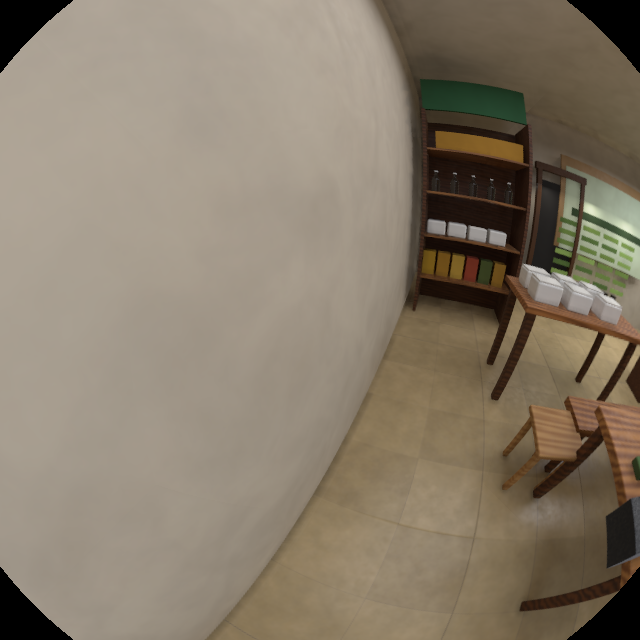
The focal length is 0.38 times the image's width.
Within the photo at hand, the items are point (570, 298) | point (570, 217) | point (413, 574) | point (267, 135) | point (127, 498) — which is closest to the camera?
point (127, 498)

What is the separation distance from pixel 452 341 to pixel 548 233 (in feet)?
9.584

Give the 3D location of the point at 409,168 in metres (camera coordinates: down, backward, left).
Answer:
(-1.526, -2.009, -0.901)

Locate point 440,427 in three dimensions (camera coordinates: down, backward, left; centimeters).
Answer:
(74.3, -142.8, -83.3)

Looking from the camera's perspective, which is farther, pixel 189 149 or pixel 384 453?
pixel 384 453

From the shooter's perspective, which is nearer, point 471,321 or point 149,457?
point 149,457

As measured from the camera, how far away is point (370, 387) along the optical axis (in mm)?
1838

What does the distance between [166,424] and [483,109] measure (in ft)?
10.979

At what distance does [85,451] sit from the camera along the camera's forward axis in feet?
0.560

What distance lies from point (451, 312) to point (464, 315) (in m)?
0.182

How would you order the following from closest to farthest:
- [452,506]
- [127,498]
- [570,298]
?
[127,498] < [452,506] < [570,298]

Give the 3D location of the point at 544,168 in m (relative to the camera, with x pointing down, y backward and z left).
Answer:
(-2.353, -2.074, -3.486)

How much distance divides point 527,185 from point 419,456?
278.0cm

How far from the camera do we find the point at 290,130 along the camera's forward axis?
41.2 cm

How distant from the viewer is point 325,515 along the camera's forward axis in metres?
0.990

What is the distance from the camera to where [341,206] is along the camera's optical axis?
72.4 cm

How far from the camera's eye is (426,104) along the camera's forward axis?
1746 millimetres

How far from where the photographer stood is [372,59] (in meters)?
0.710

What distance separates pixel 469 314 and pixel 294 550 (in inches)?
122.69

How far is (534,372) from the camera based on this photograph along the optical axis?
5.635 feet

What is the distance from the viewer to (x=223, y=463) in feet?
1.416

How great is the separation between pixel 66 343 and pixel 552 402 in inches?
106.67

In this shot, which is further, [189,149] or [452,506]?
[452,506]
